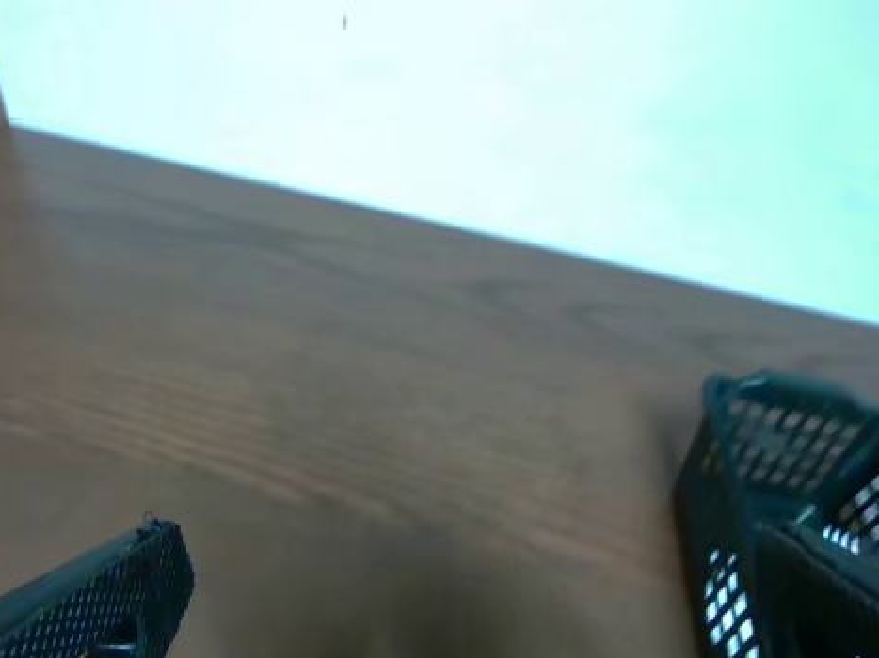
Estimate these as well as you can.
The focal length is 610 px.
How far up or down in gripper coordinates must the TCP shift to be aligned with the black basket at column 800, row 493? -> 7.6 inches down
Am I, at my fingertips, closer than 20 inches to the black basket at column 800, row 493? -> yes
